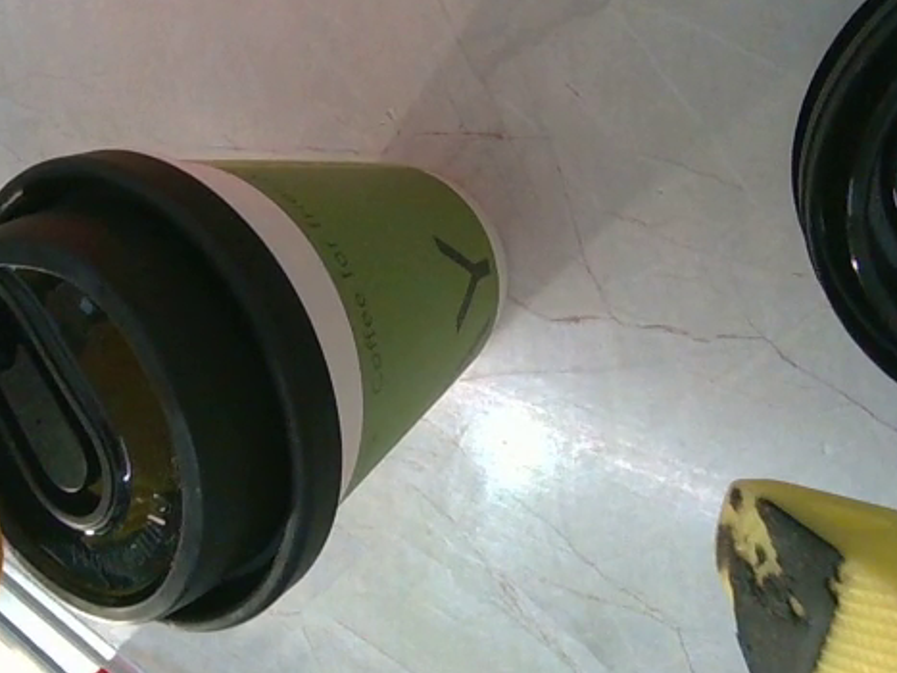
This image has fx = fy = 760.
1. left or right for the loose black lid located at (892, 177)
Right.
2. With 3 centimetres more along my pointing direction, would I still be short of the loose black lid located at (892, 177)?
Yes.
